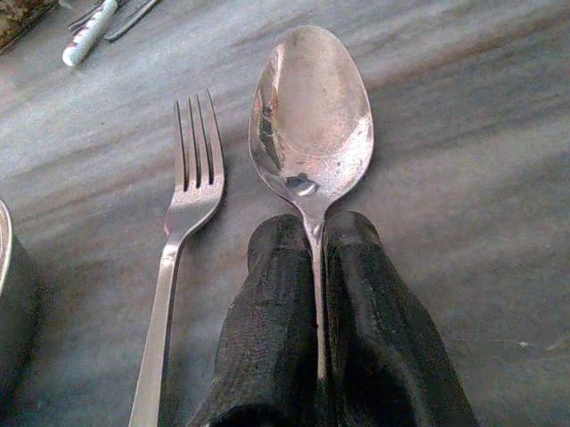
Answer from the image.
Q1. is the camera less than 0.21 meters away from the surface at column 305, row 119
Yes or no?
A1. Yes.

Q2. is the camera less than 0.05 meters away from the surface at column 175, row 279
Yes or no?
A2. No.

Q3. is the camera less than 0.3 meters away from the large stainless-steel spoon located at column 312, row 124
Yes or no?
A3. Yes.

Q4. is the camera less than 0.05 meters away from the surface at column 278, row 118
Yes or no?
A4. No.

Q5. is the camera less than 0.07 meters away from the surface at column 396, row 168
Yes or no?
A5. No.

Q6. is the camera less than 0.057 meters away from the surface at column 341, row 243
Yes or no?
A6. No.

